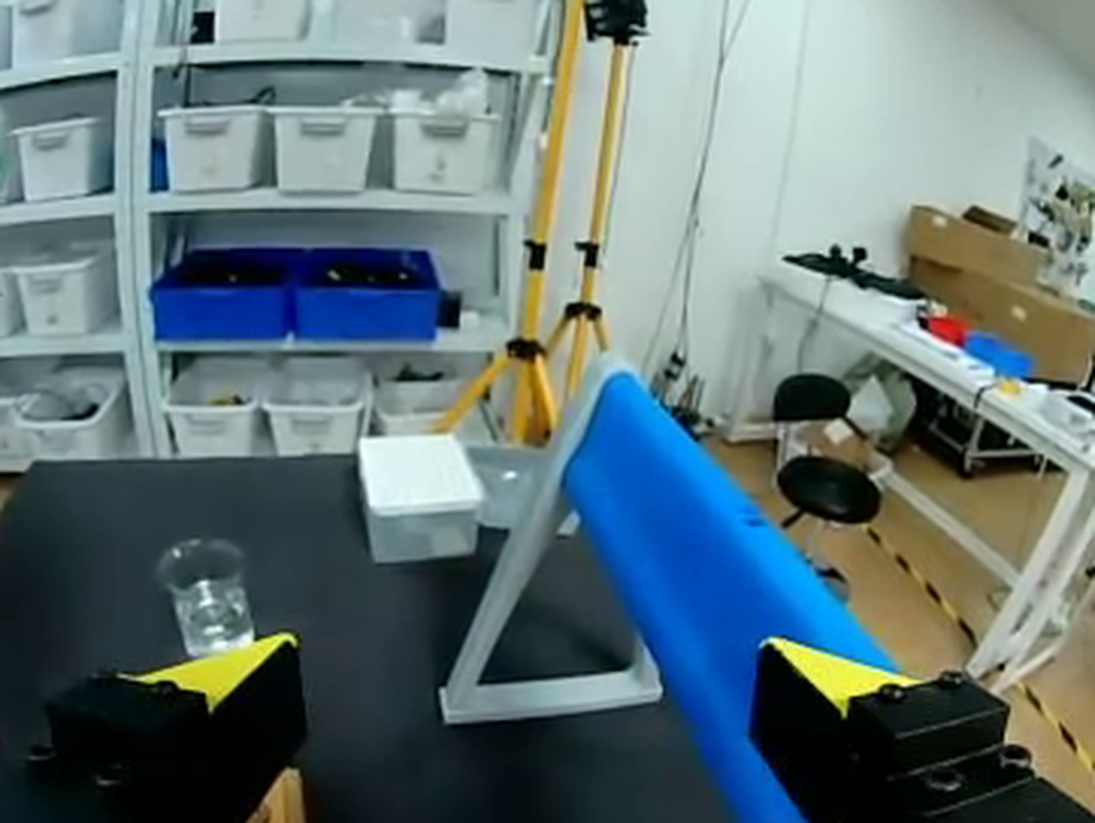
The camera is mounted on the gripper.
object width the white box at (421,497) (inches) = 4.3
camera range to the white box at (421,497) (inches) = 22.4
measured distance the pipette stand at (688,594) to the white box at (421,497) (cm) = 38.2
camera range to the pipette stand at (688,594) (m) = 0.220
